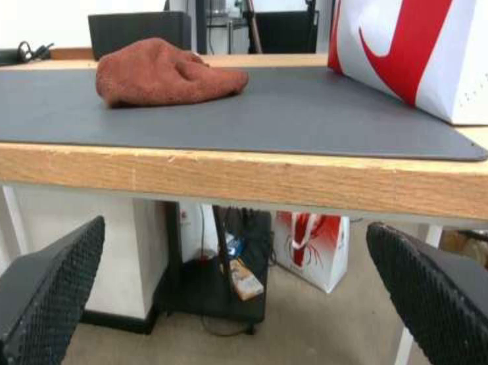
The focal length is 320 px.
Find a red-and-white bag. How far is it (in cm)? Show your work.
Position in the image: (312, 246)
Endpoints: (273, 249), (347, 255)
Size in the image = sqrt((347 - 273)^2 + (255 - 249)^2) = 74 px
Physical size: about 31.1 cm
Distance from the camera = focal length * physical size / size in the image = 320 * 31.1 / 74 = 134.5 cm
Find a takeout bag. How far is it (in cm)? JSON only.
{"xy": [437, 44], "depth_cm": 24.1}
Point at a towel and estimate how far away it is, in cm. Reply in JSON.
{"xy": [164, 75], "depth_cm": 32.9}
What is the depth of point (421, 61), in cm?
25.8
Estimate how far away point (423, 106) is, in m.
0.27
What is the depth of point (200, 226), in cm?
123.5
